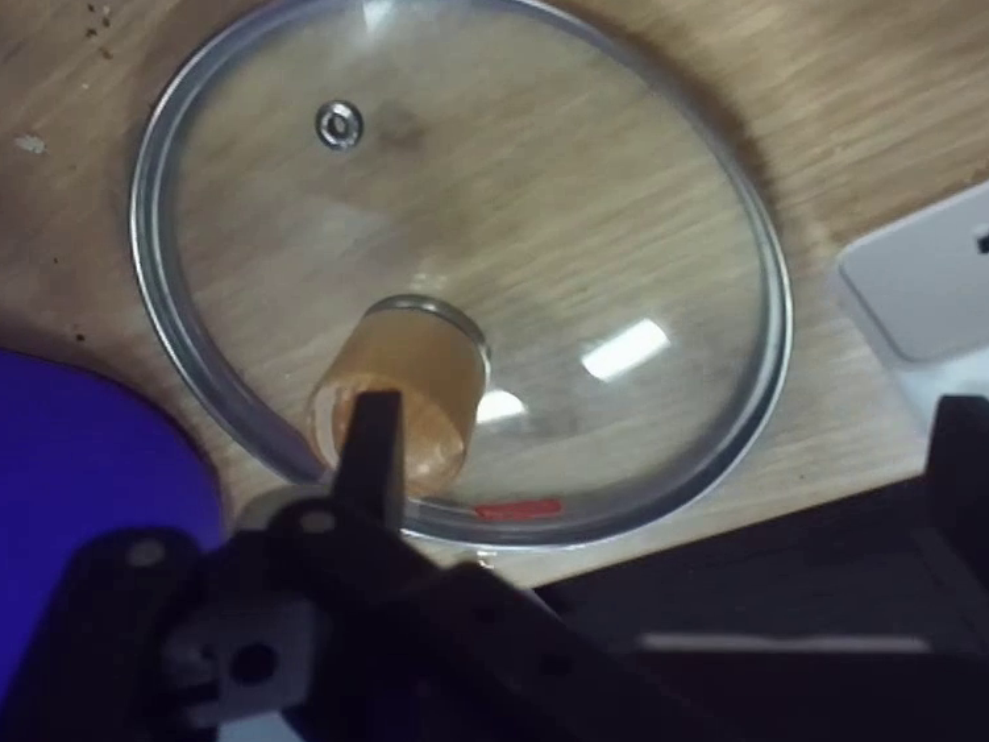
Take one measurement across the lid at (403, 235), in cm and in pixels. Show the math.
Real size ≈ 16.8 cm
Edge pixels: (148, 125), (777, 397)
Apparent size = √((777 − 148)² + (397 − 125)²) = 685 px
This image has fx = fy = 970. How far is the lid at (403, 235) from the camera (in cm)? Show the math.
Distance from the camera = focal length × real size ÷ apparent size = 970 × 16.8 ÷ 685 = 23.8 cm
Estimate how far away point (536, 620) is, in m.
0.09
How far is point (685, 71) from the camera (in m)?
0.20
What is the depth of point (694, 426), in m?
0.25
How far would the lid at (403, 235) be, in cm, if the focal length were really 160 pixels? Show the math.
Distance from the camera = focal length × real size ÷ apparent size = 160 × 16.8 ÷ 685 = 3.9 cm
